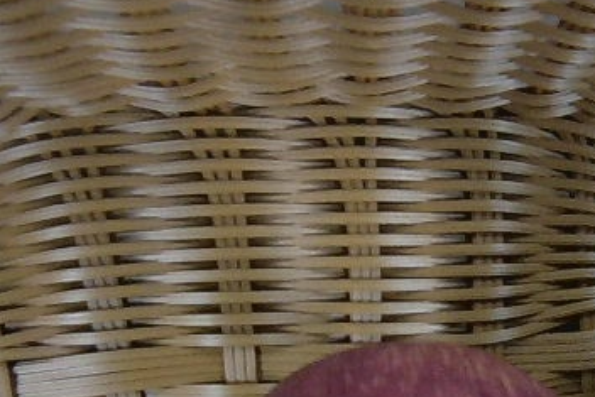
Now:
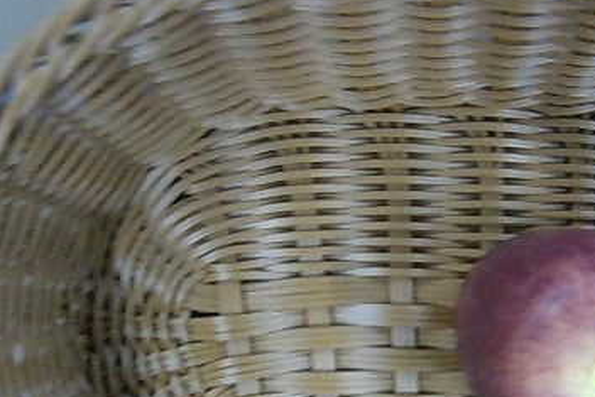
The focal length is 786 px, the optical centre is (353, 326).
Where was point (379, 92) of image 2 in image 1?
[193, 86]
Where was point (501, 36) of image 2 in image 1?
[356, 4]
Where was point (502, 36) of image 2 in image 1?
[359, 4]
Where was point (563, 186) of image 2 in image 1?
[461, 211]
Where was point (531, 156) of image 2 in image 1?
[416, 170]
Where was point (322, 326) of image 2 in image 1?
out of view
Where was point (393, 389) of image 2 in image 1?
out of view
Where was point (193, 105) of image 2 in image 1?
out of view
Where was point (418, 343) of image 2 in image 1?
out of view
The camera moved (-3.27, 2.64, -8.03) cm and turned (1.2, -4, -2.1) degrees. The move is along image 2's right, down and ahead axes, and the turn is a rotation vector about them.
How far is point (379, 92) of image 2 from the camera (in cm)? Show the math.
Same point in image 1: (193, 86)
Lens distortion: small
Without the rotation = (193, 86) rotated by (-1.2, 4, 2.1) degrees = (259, 102)
Shift in x = 259 − 379 = -120 px
Pixels from centre = 259 − 353 = -94 px
Depth = (focal length × move right − pixels from centre × move ahead) ÷ shift = (786 × (-3.27) − (-94) × (-8.03)) ÷ (-120) = (-2570.22 − 754.82) ÷ (-120) = -3325.04 ÷ (-120) = 27.7 cm
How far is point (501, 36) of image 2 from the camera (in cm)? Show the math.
Same point in image 1: (356, 4)
Lens distortion: small
Without the rotation = (356, 4) rotated by (-1.2, 4, 2.1) degrees = (422, 23)
Shift in x = 422 − 501 = -79 px
Pixels from centre = 422 − 353 = 69 px
Depth = (focal length × move right − pixels from centre × move ahead) ÷ shift = (786 × (-3.27) − 69 × (-8.03)) ÷ (-79) = (-2570.22 − (-554.07)) ÷ (-79) = -2016.15 ÷ (-79) = 25.5 cm
